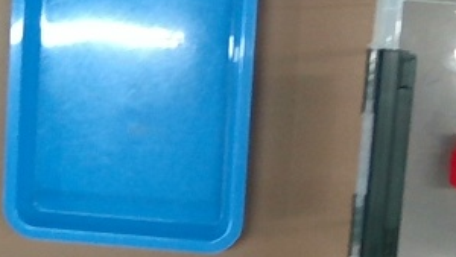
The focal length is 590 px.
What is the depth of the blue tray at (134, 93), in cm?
64.6
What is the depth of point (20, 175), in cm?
65.2
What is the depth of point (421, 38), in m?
0.639
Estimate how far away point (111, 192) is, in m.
0.667
